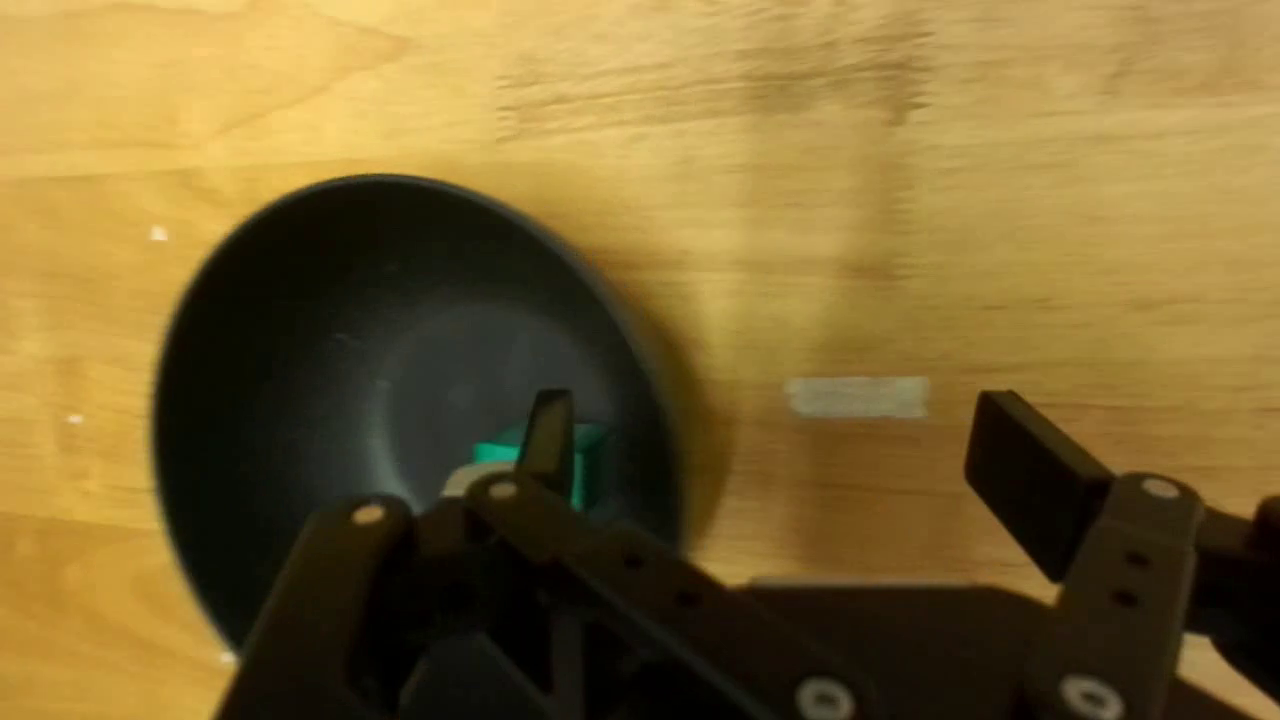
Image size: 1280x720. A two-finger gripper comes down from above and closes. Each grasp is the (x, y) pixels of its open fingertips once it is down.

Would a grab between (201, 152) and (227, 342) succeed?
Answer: No

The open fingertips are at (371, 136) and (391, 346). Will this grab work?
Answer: Yes

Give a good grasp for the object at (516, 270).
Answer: [[308, 141], [398, 360]]

